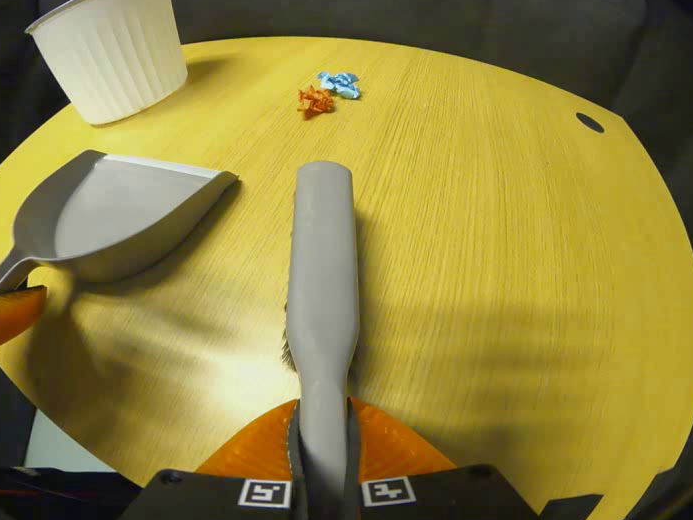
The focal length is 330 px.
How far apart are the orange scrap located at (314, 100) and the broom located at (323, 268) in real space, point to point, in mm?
229 millimeters

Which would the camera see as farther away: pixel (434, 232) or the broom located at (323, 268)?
pixel (434, 232)

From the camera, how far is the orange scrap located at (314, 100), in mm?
273 millimeters

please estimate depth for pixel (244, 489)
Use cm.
5.9 centimeters

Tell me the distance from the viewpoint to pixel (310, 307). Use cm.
12.4 centimeters

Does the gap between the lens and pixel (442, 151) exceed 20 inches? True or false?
false

